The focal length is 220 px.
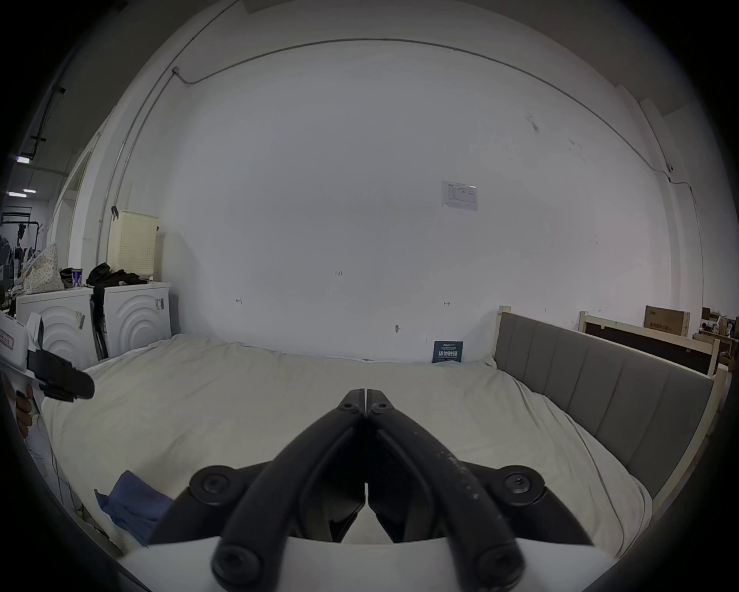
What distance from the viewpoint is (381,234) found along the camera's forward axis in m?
1.16

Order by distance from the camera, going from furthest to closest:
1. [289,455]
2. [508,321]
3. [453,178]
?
[453,178] → [508,321] → [289,455]

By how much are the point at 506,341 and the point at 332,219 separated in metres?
1.15

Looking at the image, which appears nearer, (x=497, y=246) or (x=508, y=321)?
(x=508, y=321)

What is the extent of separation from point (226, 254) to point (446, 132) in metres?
1.62

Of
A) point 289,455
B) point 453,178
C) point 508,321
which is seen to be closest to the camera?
point 289,455

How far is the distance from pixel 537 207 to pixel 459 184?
608 millimetres

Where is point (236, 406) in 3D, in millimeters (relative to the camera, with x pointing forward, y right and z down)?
(567, -431, 354)

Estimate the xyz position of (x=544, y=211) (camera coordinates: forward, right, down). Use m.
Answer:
(1.112, 1.204, -0.582)

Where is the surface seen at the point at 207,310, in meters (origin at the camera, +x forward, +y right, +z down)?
(1.236, -1.111, 0.092)

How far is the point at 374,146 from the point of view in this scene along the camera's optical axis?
1.11m

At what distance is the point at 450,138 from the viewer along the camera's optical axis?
1.09 meters

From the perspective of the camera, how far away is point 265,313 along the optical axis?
3.988 feet

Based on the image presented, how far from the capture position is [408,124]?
3.564 feet

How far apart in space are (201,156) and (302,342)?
1682mm

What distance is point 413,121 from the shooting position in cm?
108.3

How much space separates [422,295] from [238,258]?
3.738 ft

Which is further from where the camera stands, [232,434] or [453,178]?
[453,178]

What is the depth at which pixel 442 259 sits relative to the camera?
116.2 centimetres

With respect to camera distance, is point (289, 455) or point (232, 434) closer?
point (289, 455)

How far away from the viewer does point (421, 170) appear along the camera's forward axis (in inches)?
44.08

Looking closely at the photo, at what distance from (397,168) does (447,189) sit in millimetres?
316

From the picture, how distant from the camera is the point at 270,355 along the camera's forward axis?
104.3cm
